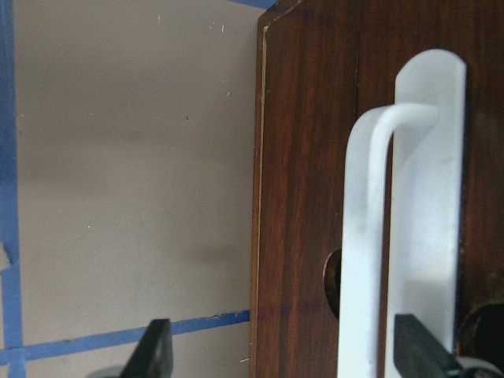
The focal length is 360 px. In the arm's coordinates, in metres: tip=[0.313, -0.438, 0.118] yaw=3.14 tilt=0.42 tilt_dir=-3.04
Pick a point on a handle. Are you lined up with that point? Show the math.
Handle: pixel (424, 121)
Going straight down, the gripper lands at: (202, 261)
Offset right in the image ≈ 0.036 m
Offset up in the image ≈ 0.084 m
Image right, in the arm's axes = (cos(yaw), sin(yaw)) = (cos(3.14), sin(3.14)) = (-1.000, 0.002)
Image up, in the arm's axes = (-sin(yaw), cos(yaw)) = (-0.002, -1.000)
Move = offset right × image right + offset up × image up = 0.036 × (-1.000, 0.002) + 0.084 × (-0.002, -1.000) = (-0.036, -0.084) m
Target = tip + move = (0.313, -0.438) + (-0.036, -0.084) = (0.277, -0.522) m
Length of the move = √((-0.036)² + (-0.084)²) = 0.091 m
Lined up (within 0.02 m)? 0.091 ≥ 0.02, so no
